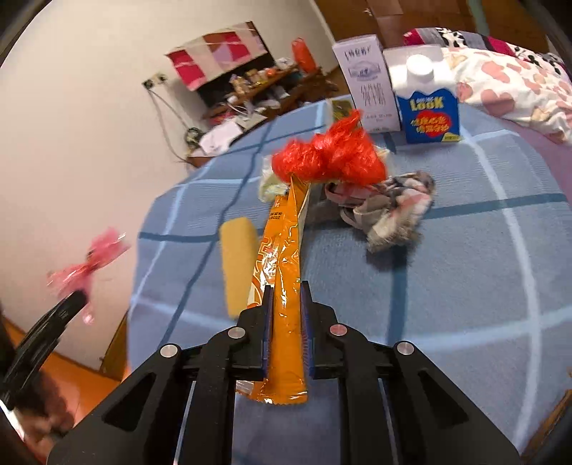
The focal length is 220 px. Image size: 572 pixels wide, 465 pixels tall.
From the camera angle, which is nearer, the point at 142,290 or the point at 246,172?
the point at 142,290

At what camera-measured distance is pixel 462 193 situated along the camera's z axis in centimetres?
14.6

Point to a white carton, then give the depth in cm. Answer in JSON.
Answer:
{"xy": [368, 86], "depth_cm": 20.6}

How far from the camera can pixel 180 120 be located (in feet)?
4.208

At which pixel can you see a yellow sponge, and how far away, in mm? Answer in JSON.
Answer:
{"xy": [237, 258], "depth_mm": 186}

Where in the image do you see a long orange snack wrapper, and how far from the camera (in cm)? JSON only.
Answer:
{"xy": [282, 272], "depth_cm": 11.9}

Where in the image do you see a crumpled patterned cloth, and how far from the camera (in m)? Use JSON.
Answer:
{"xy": [390, 211], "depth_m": 0.138}

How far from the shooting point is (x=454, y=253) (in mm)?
125

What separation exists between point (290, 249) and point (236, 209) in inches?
6.89

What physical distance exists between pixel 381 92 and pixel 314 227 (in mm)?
186

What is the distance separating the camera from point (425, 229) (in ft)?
0.494

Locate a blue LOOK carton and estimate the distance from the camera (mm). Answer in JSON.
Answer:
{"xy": [427, 104], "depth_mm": 165}

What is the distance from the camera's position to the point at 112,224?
1077 mm

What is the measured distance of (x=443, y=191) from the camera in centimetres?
15.9

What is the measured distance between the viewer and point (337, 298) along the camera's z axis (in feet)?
0.509

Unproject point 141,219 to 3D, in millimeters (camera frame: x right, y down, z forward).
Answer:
(-931, -103, 1238)

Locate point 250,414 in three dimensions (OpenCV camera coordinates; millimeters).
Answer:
(-23, 129, 118)

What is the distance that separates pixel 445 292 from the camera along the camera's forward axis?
0.115 metres

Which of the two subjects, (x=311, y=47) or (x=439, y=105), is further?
(x=311, y=47)

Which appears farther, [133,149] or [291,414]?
[133,149]

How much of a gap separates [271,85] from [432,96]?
1.594m

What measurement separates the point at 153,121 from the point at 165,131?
0.116 metres
